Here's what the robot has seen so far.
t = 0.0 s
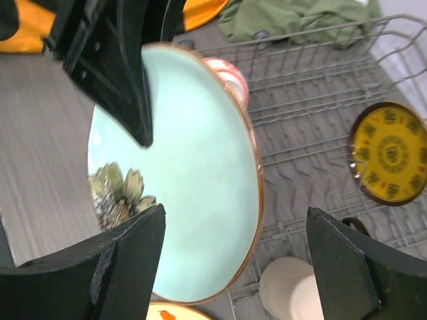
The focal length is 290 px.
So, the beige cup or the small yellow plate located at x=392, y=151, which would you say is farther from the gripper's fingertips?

The small yellow plate

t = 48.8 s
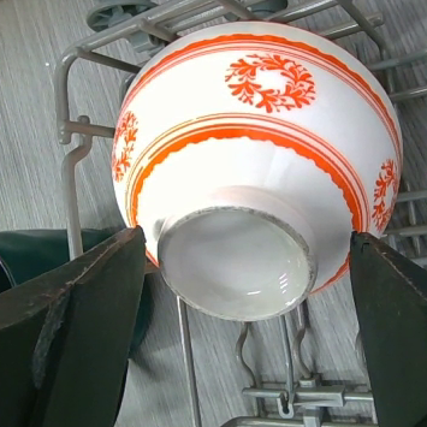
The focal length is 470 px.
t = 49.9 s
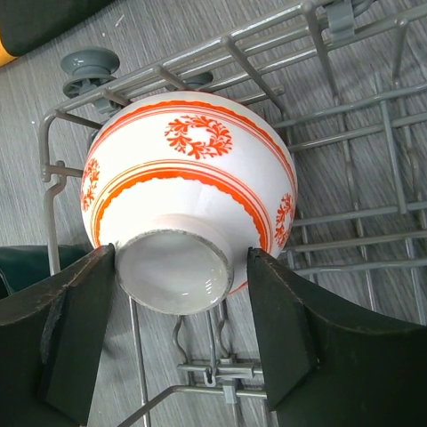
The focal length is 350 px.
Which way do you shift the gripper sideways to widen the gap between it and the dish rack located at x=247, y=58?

Left

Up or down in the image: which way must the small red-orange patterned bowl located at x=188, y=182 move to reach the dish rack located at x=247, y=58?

Up

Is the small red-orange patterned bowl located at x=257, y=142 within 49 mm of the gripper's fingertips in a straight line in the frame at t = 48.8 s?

Yep

